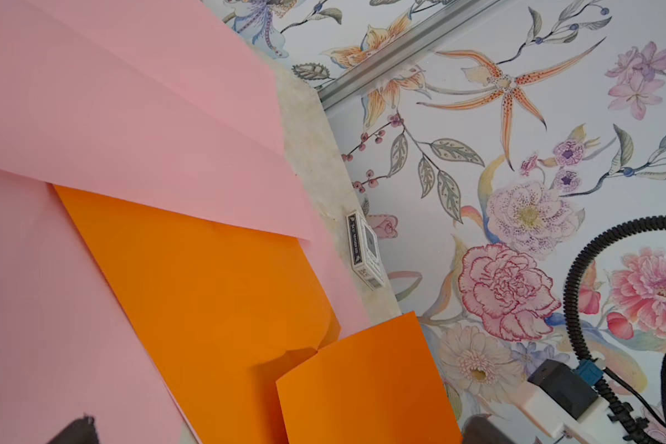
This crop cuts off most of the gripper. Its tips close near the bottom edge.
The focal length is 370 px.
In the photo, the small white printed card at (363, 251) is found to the right of the gripper.
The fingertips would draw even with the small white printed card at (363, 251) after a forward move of 37.1 cm.
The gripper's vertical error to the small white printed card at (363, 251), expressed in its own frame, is 16.1 cm down.
